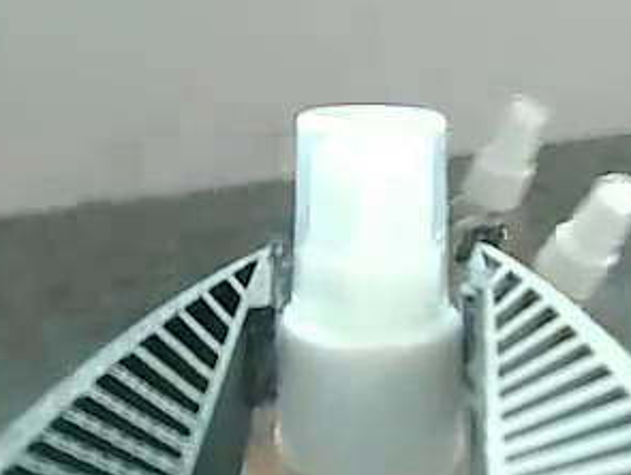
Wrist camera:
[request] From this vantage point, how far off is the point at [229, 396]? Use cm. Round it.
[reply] approx. 11 cm
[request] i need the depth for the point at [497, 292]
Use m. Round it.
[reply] approx. 0.12 m
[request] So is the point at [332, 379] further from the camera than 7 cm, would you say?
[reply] yes
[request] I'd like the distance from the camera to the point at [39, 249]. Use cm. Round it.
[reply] approx. 50 cm
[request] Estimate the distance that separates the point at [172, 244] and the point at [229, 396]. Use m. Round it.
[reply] approx. 0.40 m
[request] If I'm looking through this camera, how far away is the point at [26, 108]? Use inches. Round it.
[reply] approx. 19 in
